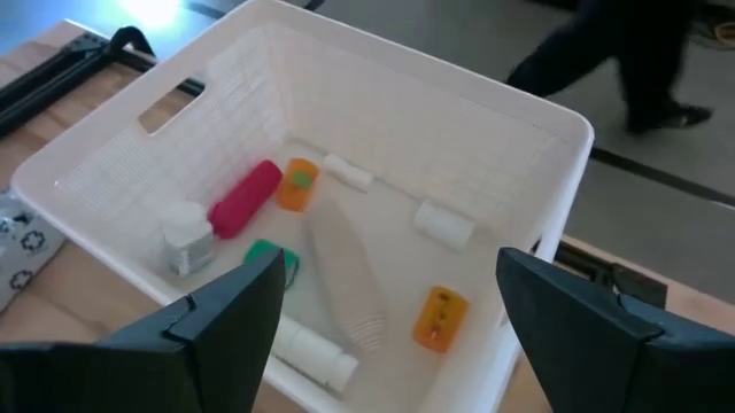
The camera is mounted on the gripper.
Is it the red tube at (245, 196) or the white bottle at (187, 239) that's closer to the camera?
the white bottle
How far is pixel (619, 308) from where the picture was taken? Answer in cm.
6.9 centimeters
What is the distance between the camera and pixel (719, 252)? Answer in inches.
57.0 inches
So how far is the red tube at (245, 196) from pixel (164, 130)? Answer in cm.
12.9 centimeters
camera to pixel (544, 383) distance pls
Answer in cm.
8.5 centimeters
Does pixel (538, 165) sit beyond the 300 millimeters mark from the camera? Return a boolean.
true
